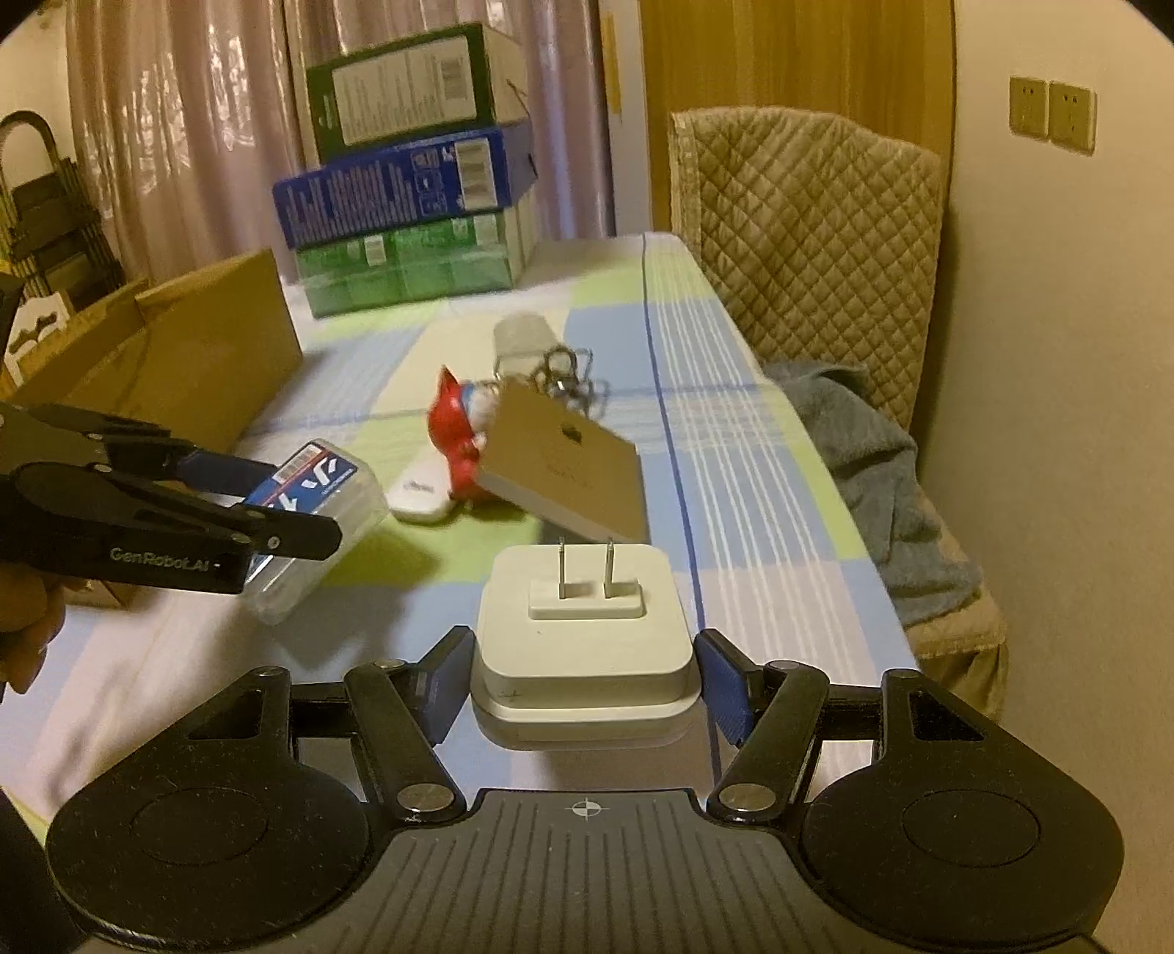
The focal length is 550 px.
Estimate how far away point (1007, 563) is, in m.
0.649
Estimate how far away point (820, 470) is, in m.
0.303
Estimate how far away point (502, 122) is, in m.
0.482
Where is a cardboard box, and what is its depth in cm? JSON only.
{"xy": [458, 173], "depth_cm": 48.7}
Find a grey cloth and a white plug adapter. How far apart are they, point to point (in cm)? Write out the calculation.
Grey cloth: at (870, 459), depth ≈ 65.6 cm
White plug adapter: at (585, 643), depth ≈ 12.4 cm
Offset in the image plane ≈ 39.0 cm
Depth offset = 65.6 − 12.4 = 53.2 cm
Distance = √(offset in the image plane² + depth offset²) = √(39.0² + 53.2²) = 66.0 cm
